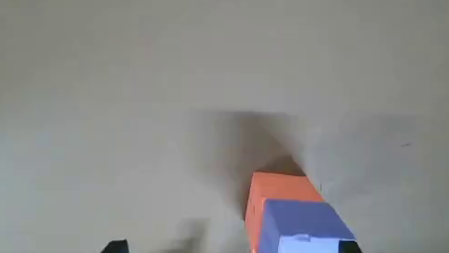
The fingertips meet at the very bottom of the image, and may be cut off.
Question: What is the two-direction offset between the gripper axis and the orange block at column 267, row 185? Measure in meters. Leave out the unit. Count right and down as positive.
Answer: 0.019, 0.027

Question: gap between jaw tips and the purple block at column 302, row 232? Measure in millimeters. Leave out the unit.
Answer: 104

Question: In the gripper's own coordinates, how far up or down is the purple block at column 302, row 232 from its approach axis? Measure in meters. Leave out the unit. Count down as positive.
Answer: 0.035

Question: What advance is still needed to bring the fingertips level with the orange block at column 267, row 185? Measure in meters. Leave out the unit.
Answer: 0.170

